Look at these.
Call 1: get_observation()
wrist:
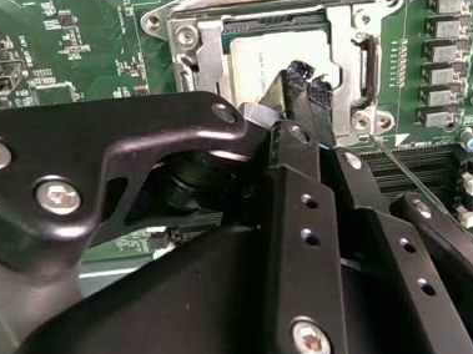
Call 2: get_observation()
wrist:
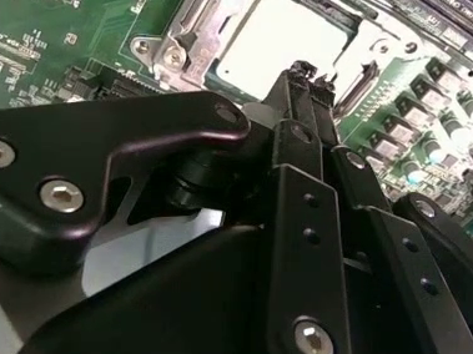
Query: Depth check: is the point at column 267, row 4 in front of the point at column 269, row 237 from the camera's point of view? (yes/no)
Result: No.
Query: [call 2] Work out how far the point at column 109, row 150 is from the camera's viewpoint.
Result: ~8.5 cm.
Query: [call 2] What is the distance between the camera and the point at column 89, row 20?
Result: ~18.9 cm.
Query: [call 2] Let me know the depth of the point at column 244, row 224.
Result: ~9.2 cm.
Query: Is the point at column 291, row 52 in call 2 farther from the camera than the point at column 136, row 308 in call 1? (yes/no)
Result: Yes.
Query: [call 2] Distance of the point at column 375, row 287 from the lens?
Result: ~9.0 cm.
